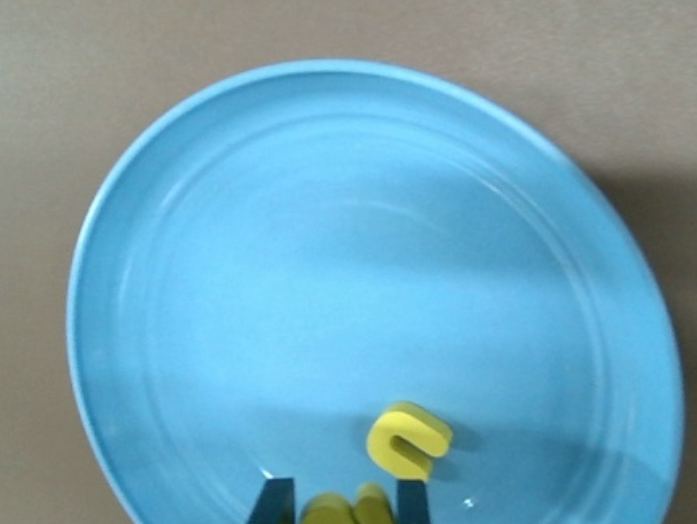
Between the round medium-blue plate seen at (346,288) and pixel (66,259), the one closer to the camera is the round medium-blue plate seen at (346,288).
By my estimate, pixel (498,304) is 7 in from the camera.
The Euclidean distance from the round medium-blue plate seen at (346,288) to pixel (289,148) measures 2 in.
The real-world distance between pixel (498,304) and pixel (633,39) is approximately 3 in.
From the lens, pixel (633,39) is about 6 in away.
The estimated distance from pixel (66,259) to pixel (260,463) is 4 in.
Taking depth into account, pixel (291,153) and pixel (566,471) are 5 in apart.
From the lens, pixel (291,153) is about 7 in away.
